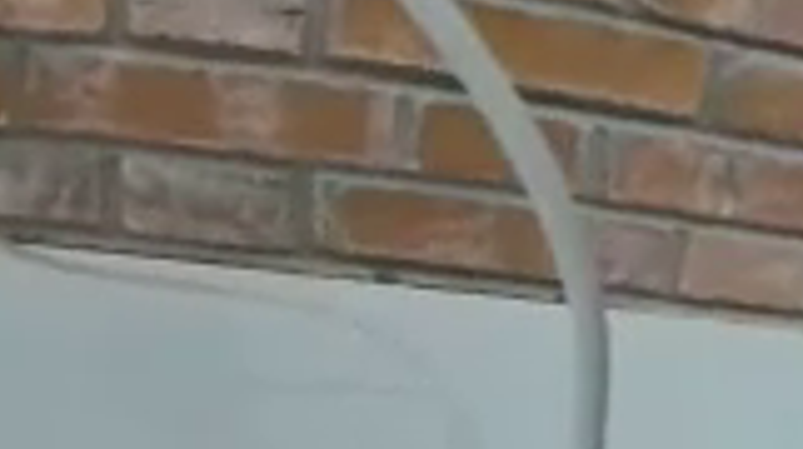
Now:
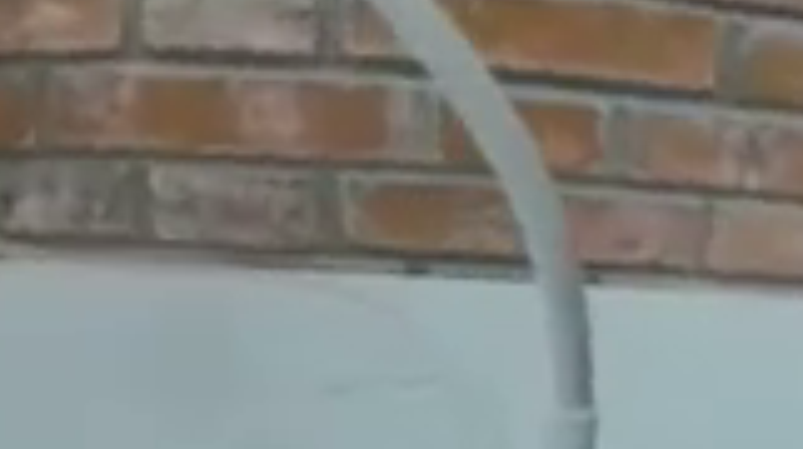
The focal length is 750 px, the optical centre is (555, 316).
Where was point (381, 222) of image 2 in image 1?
[352, 226]
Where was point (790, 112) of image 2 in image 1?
[769, 144]
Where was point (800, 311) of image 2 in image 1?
[771, 340]
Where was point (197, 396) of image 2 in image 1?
[155, 386]
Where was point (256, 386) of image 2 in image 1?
[218, 380]
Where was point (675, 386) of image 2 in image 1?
[651, 411]
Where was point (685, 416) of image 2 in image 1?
[655, 435]
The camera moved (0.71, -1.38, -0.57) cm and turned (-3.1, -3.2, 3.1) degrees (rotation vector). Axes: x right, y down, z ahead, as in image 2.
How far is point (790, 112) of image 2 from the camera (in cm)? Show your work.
Same point in image 1: (769, 144)
Lens distortion: too large to triangulate
Depth ≈ 47.7 cm
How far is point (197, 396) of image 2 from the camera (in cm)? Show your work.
Same point in image 1: (155, 386)
Lens distortion: too large to triangulate
Depth ≈ 33.0 cm
